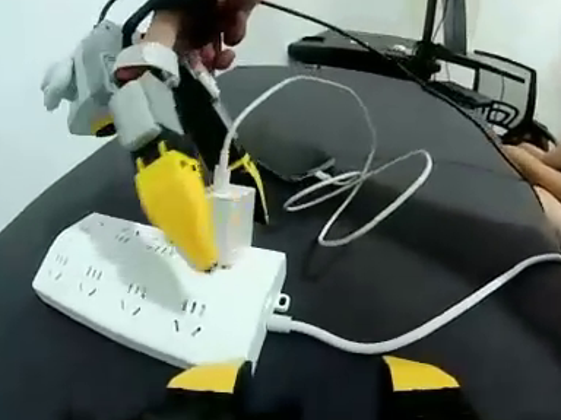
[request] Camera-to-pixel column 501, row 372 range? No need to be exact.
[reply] About 6 in
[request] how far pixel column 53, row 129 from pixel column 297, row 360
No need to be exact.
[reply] About 18 in
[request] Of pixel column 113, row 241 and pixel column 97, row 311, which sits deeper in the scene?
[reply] Pixel column 113, row 241
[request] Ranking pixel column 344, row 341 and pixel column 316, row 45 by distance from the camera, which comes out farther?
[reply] Pixel column 316, row 45
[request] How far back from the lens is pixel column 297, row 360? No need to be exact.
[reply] About 7 in
